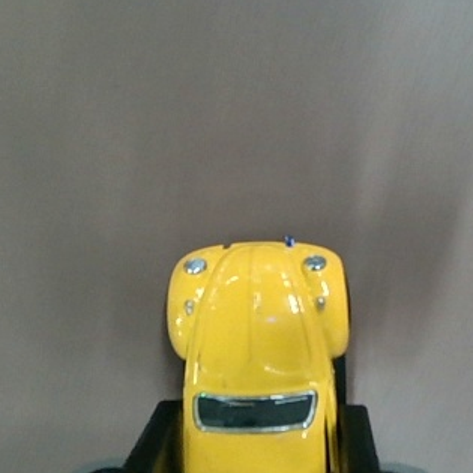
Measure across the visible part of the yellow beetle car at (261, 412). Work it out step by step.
True size ≈ 3.6 cm
Edge pixels: (184, 417), (337, 408)
Size in pixels = √((337 - 184)² + (417 - 408)²) = 153 px
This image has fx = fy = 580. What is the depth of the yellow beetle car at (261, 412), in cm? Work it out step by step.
Distance from the camera = focal length × true size / size in pixels = 580 × 3.6 / 153 = 13.6 cm
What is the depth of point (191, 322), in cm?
14.2
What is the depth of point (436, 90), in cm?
15.8
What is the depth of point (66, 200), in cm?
16.1
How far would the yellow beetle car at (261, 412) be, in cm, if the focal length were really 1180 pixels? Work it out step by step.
Distance from the camera = focal length × true size / size in pixels = 1180 × 3.6 / 153 = 27.8 cm
